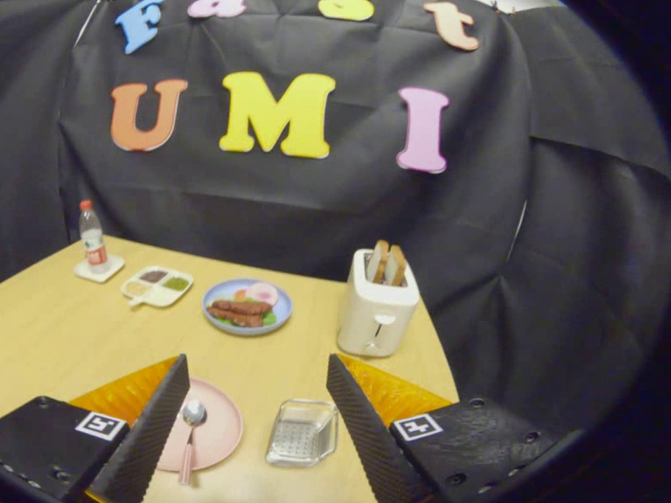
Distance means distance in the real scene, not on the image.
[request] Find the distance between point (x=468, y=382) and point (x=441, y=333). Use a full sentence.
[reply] The direct distance between point (x=468, y=382) and point (x=441, y=333) works out to 26.7 centimetres.
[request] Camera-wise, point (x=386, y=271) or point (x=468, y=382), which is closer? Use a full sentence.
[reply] In this photo, of point (x=386, y=271) and point (x=468, y=382), the one closer to the camera is point (x=386, y=271).
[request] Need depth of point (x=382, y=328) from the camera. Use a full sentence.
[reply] Point (x=382, y=328) sits 48.5 centimetres from the camera.
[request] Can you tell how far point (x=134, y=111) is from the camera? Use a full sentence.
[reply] Point (x=134, y=111) has a depth from the camera of 65.0 centimetres.
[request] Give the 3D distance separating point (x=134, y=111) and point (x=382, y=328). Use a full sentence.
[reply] The 3D distance between point (x=134, y=111) and point (x=382, y=328) comes to 104.7 centimetres.
